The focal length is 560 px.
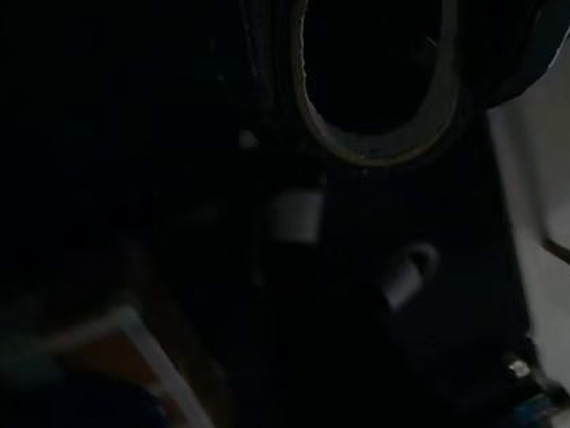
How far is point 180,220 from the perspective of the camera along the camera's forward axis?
0.93 meters

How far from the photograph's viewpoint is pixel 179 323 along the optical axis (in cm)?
90.5

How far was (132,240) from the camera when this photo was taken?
92.4 centimetres

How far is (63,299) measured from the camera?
887mm

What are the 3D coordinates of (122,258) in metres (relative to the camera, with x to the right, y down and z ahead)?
(-0.247, 0.066, 0.885)

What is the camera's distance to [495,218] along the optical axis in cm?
102.1

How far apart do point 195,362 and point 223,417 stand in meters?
0.10

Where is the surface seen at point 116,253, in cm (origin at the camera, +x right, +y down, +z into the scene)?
(-26.2, 5.9, 90.1)

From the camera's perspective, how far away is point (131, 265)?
87.9cm

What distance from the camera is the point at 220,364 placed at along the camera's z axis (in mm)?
994

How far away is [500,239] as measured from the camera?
103.1 cm

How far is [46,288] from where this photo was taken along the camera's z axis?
35.09 inches

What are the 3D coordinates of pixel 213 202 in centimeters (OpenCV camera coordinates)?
(-11.5, -2.1, 92.4)
